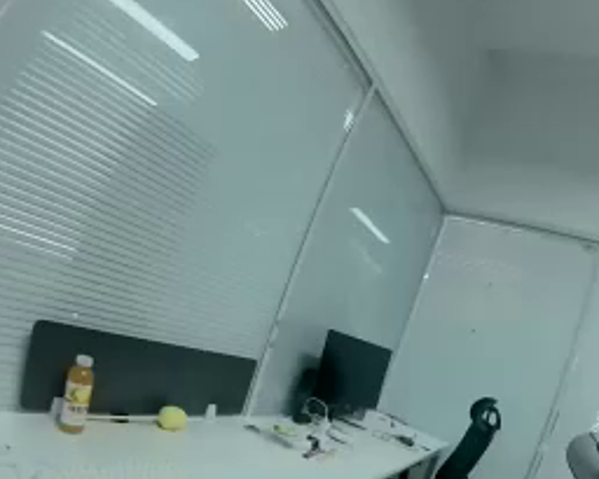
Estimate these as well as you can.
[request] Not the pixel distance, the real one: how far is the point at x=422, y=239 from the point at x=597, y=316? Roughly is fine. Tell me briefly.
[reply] approx 1.2 metres
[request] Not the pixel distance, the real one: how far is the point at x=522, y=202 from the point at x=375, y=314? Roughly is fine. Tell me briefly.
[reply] approx 1.3 metres
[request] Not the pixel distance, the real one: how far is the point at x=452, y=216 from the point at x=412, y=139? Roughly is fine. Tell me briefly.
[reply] approx 0.8 metres
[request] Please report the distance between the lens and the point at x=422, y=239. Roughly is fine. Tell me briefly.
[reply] That's 2.3 metres.
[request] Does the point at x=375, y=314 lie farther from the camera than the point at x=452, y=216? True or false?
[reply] False.
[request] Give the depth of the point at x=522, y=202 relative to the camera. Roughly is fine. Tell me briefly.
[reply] Its depth is about 2.2 metres.
